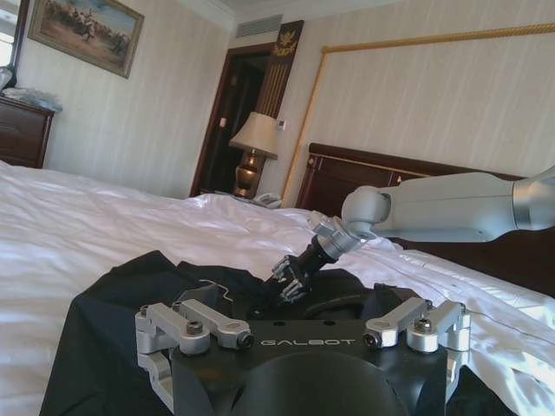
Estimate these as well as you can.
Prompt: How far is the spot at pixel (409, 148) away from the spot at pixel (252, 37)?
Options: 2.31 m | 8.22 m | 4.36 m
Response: 2.31 m

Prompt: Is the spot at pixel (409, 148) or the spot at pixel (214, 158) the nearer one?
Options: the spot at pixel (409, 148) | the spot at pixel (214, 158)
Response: the spot at pixel (409, 148)

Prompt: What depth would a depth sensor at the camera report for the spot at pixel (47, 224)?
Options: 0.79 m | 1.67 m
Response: 0.79 m

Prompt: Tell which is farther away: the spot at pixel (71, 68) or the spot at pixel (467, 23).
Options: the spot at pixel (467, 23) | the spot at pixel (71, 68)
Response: the spot at pixel (71, 68)

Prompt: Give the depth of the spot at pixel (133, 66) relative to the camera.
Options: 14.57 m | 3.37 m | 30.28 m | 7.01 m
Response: 3.37 m

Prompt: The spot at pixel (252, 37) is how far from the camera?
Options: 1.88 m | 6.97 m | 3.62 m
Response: 3.62 m

